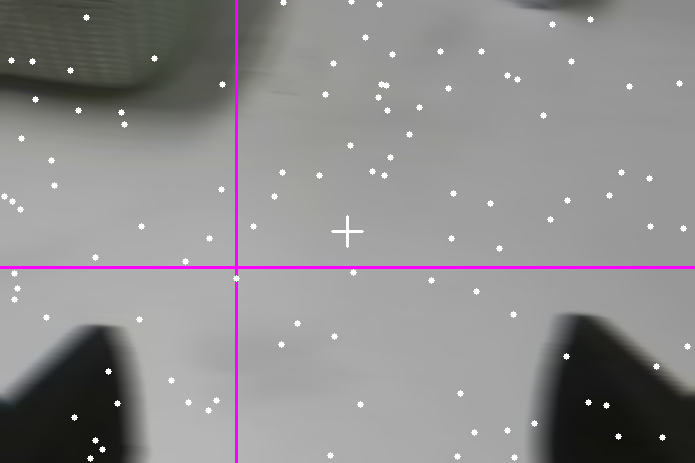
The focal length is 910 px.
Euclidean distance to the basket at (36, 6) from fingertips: 32.7 centimetres
